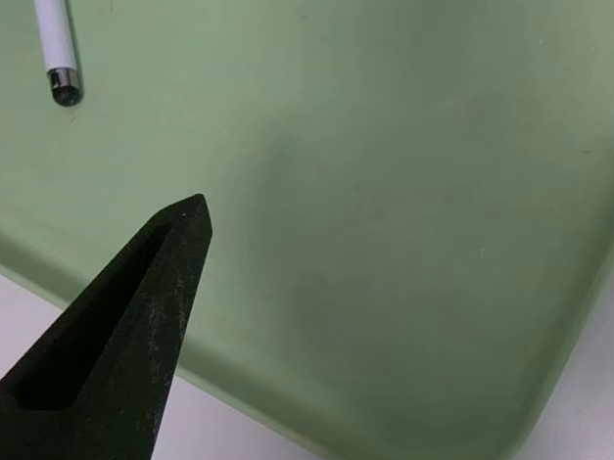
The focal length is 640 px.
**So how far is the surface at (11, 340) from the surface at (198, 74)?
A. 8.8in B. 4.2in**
B

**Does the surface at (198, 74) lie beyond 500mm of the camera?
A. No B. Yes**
A

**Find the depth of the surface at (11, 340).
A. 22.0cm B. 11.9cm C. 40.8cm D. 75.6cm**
A

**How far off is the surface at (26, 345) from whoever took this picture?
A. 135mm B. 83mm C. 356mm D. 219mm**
D

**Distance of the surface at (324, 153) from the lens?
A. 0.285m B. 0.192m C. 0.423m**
B

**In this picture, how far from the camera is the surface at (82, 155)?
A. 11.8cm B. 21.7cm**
B

